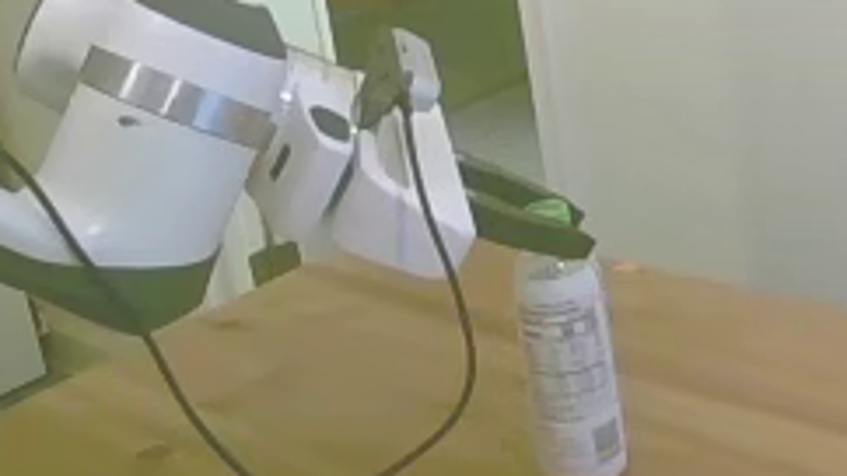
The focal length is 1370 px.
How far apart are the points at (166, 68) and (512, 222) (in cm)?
25.3
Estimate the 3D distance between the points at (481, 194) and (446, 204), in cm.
6.2
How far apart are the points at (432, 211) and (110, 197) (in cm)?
17.1
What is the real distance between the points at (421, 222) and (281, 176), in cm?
8.5
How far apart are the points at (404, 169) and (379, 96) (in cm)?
11.1
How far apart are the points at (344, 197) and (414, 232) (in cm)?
4.3
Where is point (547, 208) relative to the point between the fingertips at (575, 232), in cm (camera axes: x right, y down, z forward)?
-1.8, -1.6, 0.3
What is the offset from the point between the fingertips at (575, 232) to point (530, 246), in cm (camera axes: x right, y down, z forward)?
-2.7, 0.5, -3.3
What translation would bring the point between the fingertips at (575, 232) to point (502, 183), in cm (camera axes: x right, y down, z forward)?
-4.7, -3.3, -1.0
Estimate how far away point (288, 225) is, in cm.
75.2
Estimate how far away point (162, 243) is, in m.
0.669
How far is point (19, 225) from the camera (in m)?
0.622
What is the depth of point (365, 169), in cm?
75.1
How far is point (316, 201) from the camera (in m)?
0.746
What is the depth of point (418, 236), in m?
0.754
